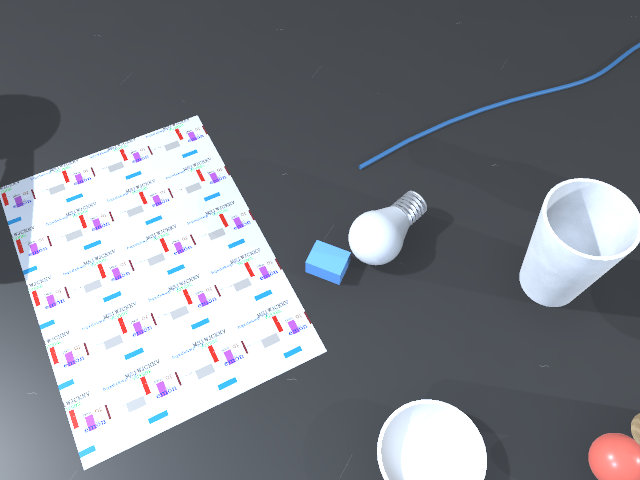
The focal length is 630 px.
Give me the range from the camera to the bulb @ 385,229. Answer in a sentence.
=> The bulb @ 385,229 is at a depth of 0.536 m.
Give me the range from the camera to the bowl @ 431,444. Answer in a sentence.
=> The bowl @ 431,444 is at a depth of 0.486 m.
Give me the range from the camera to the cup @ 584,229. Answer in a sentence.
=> The cup @ 584,229 is at a depth of 0.530 m.
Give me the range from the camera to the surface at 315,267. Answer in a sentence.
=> The surface at 315,267 is at a depth of 0.552 m.
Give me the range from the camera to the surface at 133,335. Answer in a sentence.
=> The surface at 133,335 is at a depth of 0.536 m.
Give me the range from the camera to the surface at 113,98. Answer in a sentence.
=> The surface at 113,98 is at a depth of 0.676 m.
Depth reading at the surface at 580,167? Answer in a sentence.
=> From the viewpoint of this photo, the surface at 580,167 is 0.630 m away.
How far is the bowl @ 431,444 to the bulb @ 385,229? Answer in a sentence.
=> From the bowl @ 431,444 to the bulb @ 385,229 it is 0.178 m.
